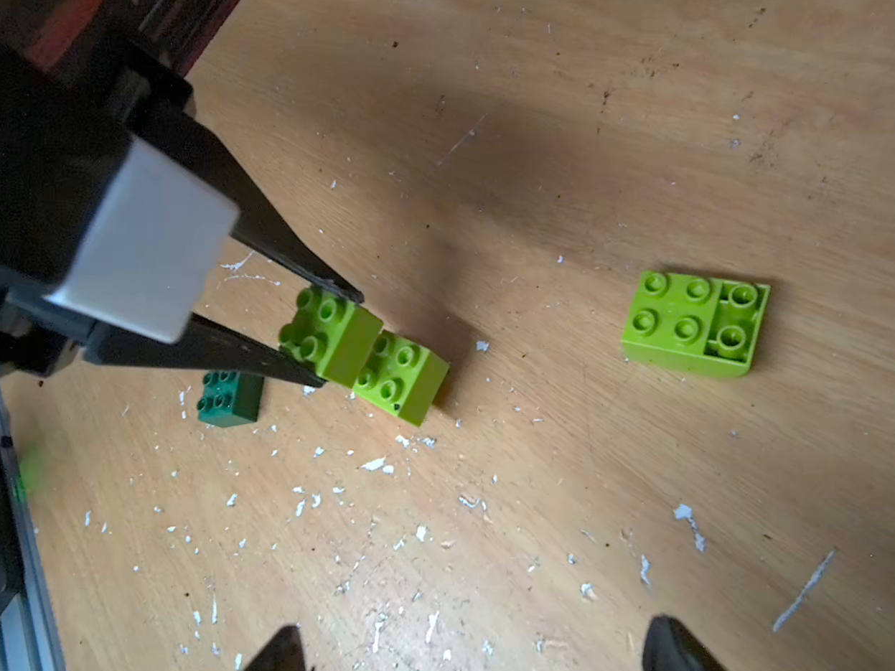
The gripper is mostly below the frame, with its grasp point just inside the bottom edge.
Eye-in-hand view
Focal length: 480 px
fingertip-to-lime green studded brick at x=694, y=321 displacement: right 8.5 cm, then up 2.2 cm, then forward 11.1 cm
